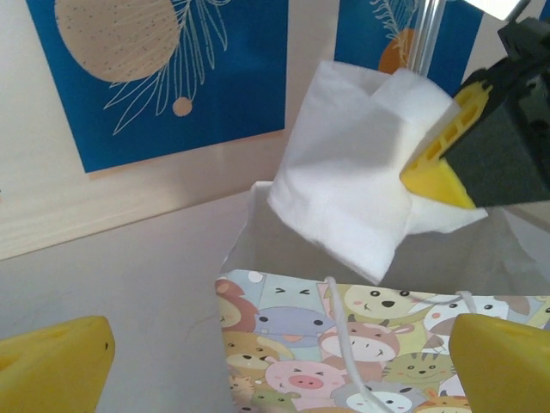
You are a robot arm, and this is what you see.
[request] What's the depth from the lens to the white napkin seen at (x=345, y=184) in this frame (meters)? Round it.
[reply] 0.20 meters
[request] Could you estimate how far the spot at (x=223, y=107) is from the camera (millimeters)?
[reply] 668 millimeters
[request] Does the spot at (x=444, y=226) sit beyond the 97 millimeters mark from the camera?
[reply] yes
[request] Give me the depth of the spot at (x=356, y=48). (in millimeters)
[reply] 765 millimeters
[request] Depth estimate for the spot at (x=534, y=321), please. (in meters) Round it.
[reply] 0.20 meters
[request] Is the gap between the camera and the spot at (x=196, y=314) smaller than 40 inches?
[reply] yes
